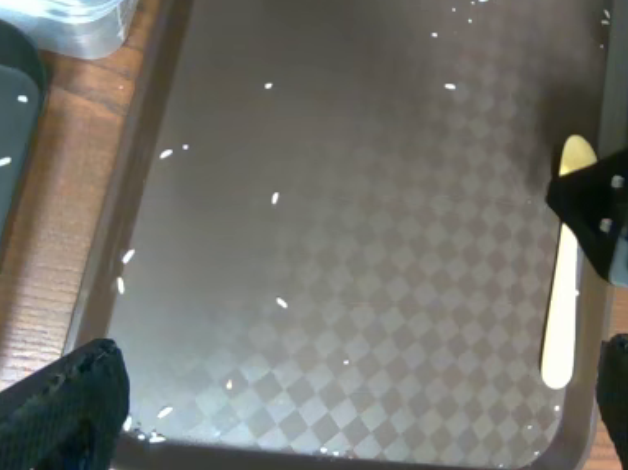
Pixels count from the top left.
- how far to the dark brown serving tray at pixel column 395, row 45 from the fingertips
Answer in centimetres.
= 25.2
